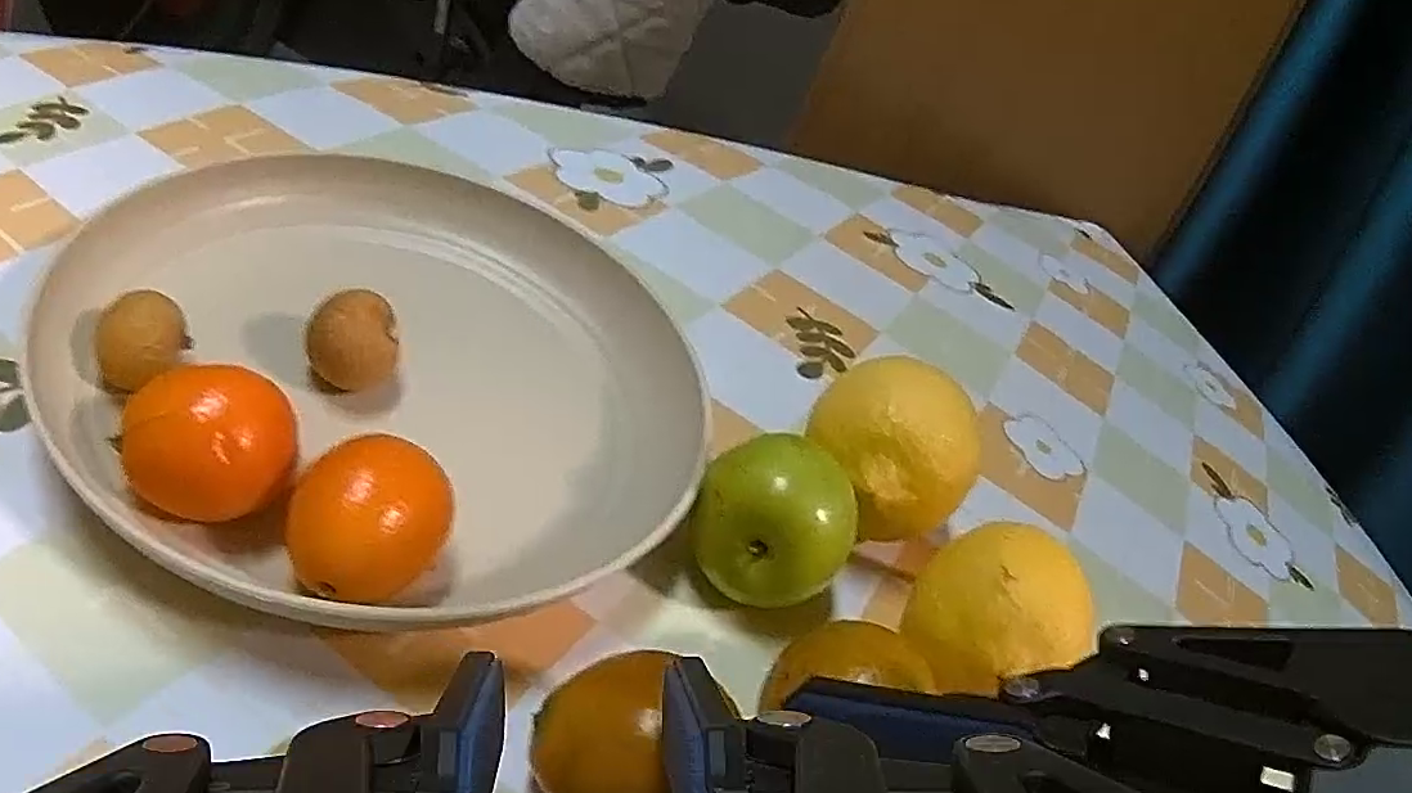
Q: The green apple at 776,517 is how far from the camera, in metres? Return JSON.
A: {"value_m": 0.242}
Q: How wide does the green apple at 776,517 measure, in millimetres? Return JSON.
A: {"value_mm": 44}
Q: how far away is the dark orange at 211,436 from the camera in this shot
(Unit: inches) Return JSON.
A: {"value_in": 8.1}
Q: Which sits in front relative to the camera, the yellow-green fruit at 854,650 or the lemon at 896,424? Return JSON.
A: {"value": "yellow-green fruit"}
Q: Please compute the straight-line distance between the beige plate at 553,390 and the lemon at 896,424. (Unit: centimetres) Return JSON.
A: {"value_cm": 10.5}
